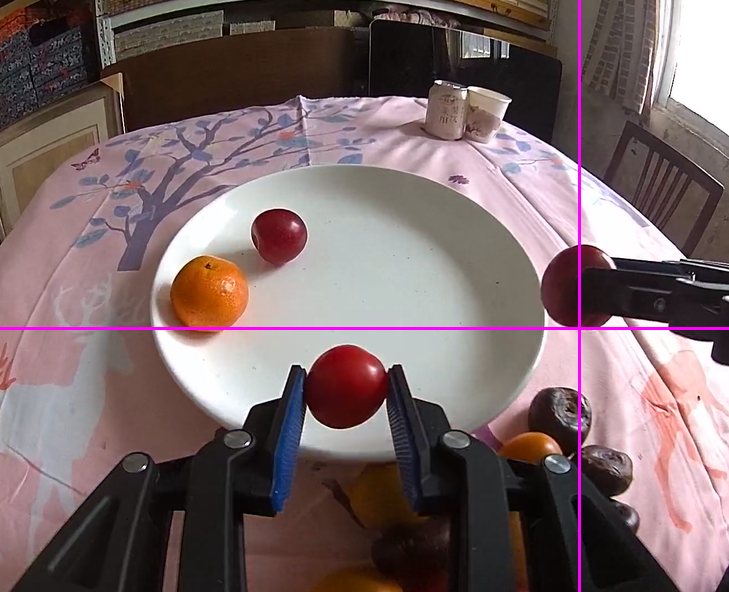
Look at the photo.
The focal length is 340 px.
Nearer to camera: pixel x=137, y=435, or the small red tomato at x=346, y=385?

The nearer one is the small red tomato at x=346, y=385.

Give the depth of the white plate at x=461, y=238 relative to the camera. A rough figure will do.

I'd say 271 mm.

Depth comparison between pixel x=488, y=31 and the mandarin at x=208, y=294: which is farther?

I think pixel x=488, y=31.

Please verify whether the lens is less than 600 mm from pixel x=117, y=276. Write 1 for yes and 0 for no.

1

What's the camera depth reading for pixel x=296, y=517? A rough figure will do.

Approximately 134 mm.

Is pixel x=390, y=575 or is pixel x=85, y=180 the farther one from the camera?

That would be pixel x=85, y=180.

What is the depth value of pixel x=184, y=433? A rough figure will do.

Somewhere near 155 mm.

